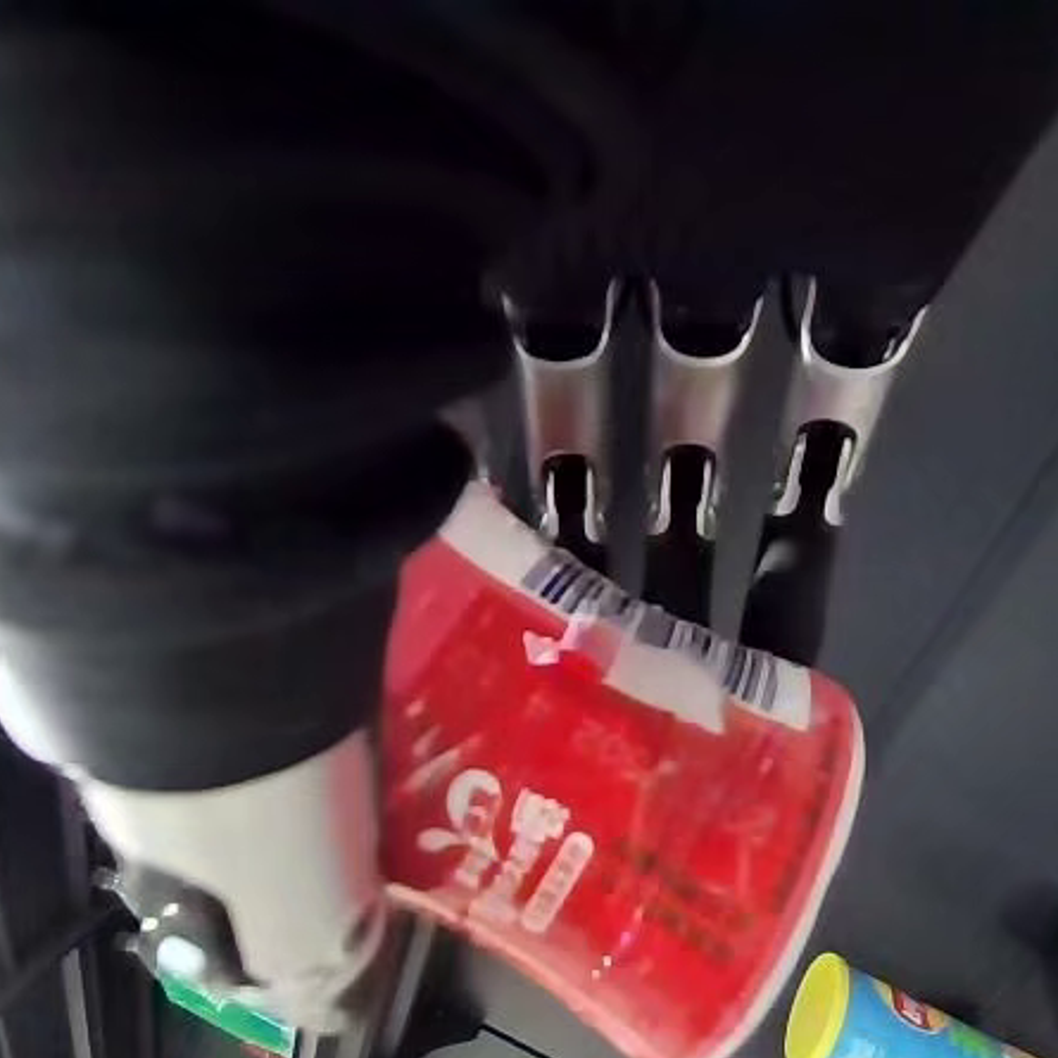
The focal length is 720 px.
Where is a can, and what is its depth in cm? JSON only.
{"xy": [621, 785], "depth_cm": 9.3}
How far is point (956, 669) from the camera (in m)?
0.48
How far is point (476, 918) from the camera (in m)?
0.09
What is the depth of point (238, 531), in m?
0.05
